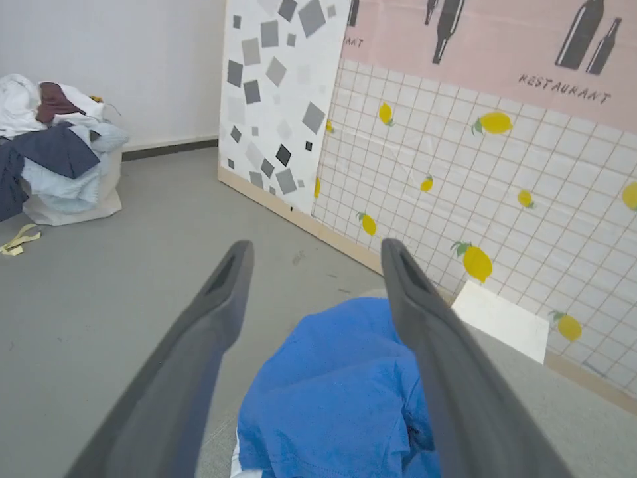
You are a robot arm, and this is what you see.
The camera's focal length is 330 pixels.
The camera is separated from pixel (161,48) by 137.1cm.
The camera is separated from the garment at (332,398) by 27.4cm.
The camera is separated from pixel (320,246) by 121.8cm.
The camera is separated from pixel (473,217) by 86.7cm.
The camera is separated from pixel (244,283) by 9.3cm.
The camera is separated from pixel (293,234) by 125.4cm.
The z-distance from the camera to pixel (409,291) is 8.6cm.
